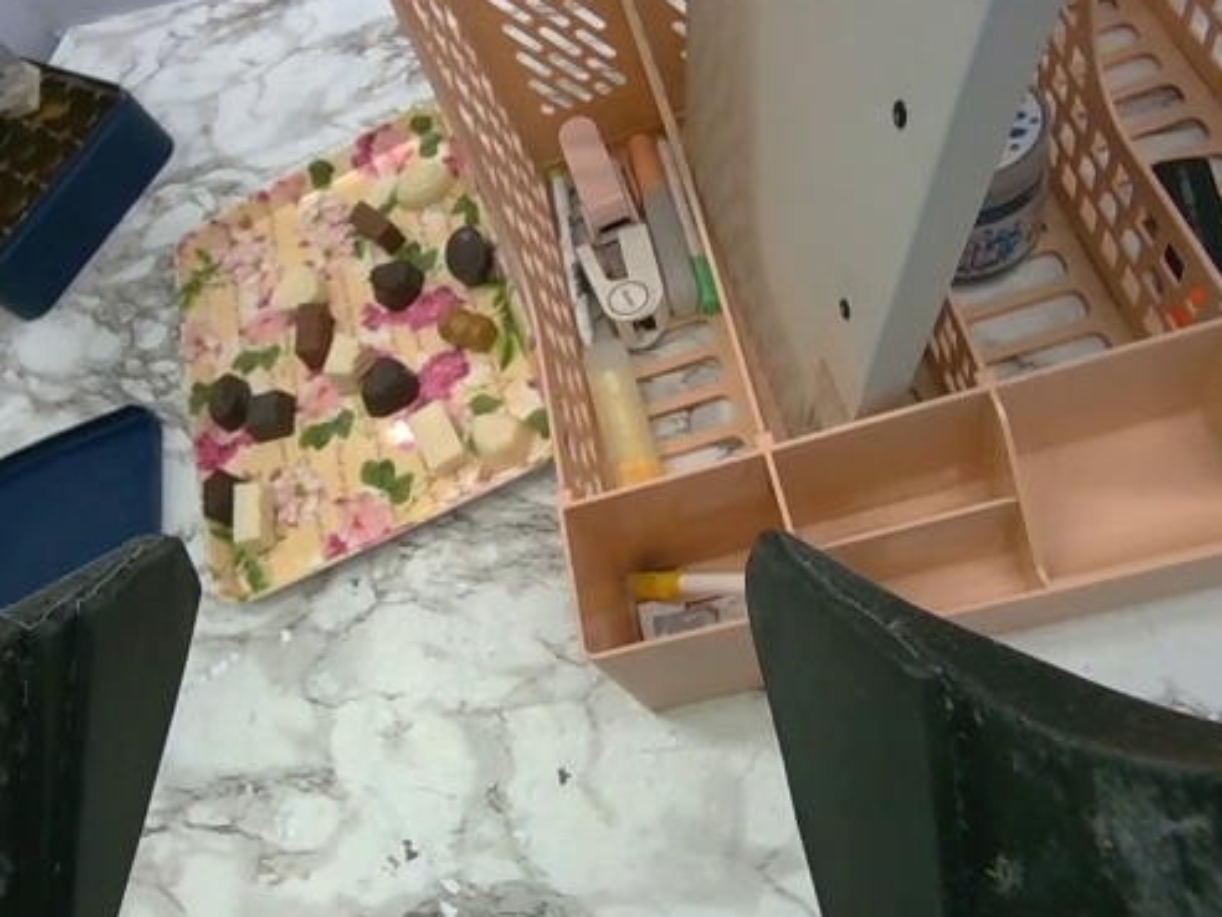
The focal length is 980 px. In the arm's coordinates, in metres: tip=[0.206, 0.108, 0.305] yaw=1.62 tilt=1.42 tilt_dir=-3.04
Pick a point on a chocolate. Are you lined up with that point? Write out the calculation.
Chocolate: at (388, 386)
Going straight down, the gripper lands at: (770, 835)
Error right in the picture ≈ -0.167 m
Error up in the picture ≈ 0.240 m
Picture right, in the arm's axes = (cos(yaw), sin(yaw)) = (cos(1.62), sin(1.62)) = (-0.049, 0.999)
Picture up, in the arm's axes = (-sin(yaw), cos(yaw)) = (-0.999, -0.049)
Move = error right * picture right + error up * picture up = -0.167 * (-0.049, 0.999) + 0.240 * (-0.999, -0.049) = (-0.232, -0.179) m
New position = tip + move = (0.206, 0.108) + (-0.232, -0.179) = (-0.026, -0.071) m
Length of the move = sqrt((-0.232)^2 + (-0.179)^2) = 0.293 m
Lined up (within 0.02 m)? 0.293 >= 0.02, so no
